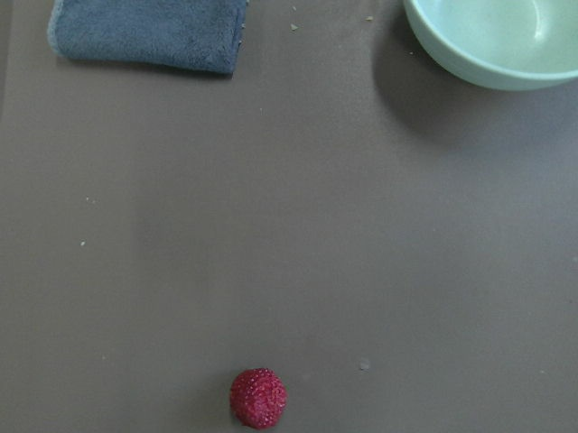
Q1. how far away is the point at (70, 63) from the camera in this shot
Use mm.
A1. The camera is 283 millimetres from the point at (70, 63).

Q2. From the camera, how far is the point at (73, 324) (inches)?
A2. I'd say 10.3 inches.

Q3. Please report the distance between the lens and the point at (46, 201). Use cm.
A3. Approximately 27.2 centimetres.

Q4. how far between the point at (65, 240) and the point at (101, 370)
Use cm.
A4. Approximately 8.5 centimetres.

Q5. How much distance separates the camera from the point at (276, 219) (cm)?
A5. About 26.0 centimetres from the camera.

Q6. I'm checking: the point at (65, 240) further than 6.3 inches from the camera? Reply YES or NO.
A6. YES.

